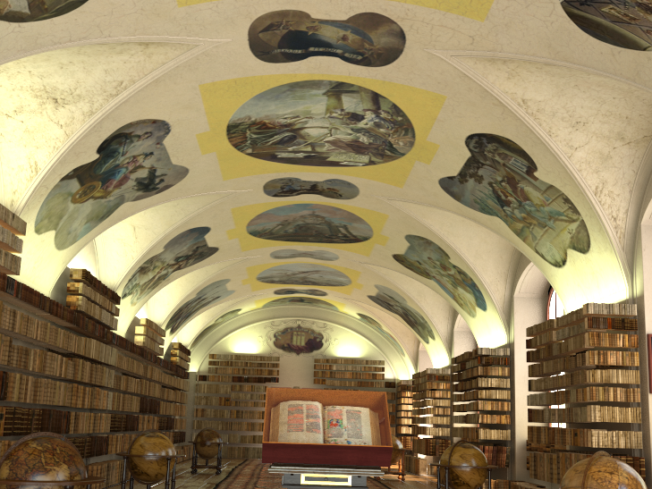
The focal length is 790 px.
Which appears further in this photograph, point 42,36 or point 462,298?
point 462,298

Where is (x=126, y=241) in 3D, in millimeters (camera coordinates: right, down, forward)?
(-5255, -69, 20831)

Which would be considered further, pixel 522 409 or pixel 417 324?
pixel 417 324

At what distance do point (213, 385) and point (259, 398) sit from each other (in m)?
2.28

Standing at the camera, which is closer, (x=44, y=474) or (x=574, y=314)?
(x=44, y=474)

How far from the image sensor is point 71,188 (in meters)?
14.7

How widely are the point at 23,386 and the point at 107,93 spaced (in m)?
5.22

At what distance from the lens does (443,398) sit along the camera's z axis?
96.0 ft

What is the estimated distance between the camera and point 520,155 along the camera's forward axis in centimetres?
1444

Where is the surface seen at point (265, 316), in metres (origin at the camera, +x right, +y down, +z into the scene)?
(-3.00, 3.54, 39.01)

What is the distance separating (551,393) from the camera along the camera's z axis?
15170 millimetres

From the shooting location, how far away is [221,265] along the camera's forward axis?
27.7 m

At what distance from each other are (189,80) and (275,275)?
61.2 ft

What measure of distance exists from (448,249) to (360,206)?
8.79ft

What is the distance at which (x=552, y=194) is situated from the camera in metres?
14.8

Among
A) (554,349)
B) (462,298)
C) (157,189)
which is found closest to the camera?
(554,349)

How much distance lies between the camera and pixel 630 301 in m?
14.0

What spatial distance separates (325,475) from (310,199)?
1386 cm

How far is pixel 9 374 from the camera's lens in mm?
12874

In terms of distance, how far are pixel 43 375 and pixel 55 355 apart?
1.65 m

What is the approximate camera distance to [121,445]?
2171 centimetres

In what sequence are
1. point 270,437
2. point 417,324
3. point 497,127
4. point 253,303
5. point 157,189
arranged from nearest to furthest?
point 270,437 → point 497,127 → point 157,189 → point 417,324 → point 253,303

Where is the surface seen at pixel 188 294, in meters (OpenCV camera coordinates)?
(-5.00, 1.82, 28.68)
